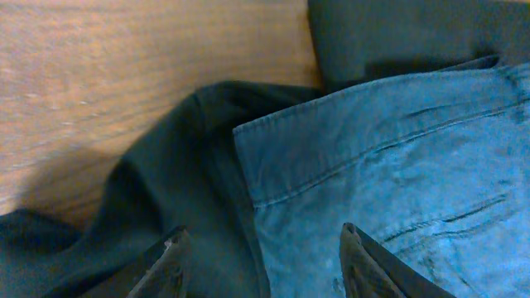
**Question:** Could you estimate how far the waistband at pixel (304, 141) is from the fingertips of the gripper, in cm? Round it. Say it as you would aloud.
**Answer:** Six centimetres

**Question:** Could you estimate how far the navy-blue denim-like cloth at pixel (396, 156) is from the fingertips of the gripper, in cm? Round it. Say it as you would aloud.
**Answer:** Ten centimetres

